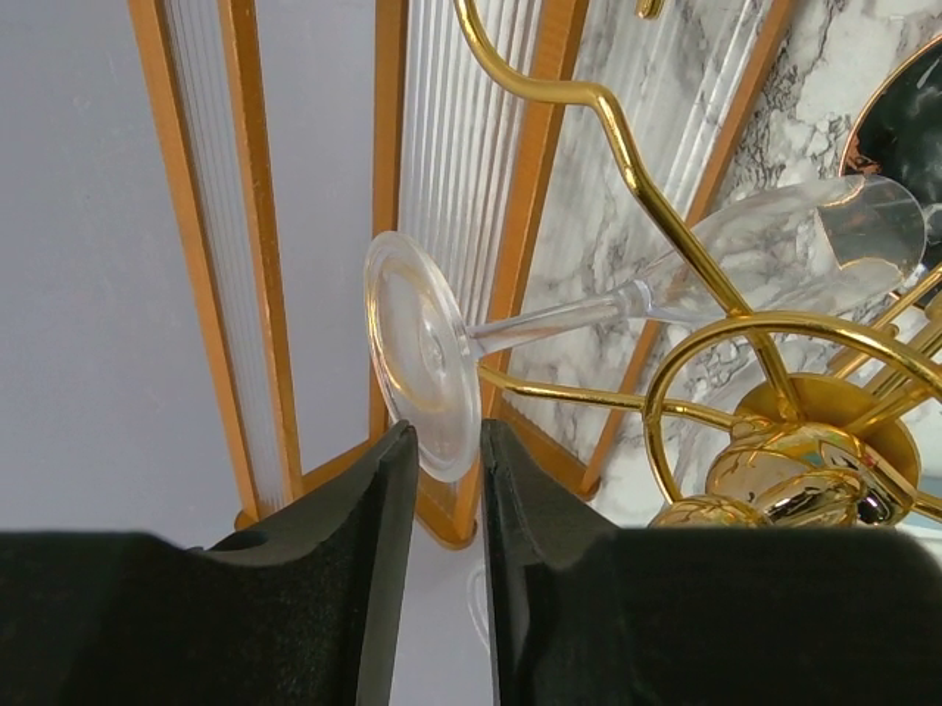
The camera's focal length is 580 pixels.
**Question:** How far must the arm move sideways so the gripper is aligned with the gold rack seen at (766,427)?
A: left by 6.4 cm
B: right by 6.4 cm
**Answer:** B: right by 6.4 cm

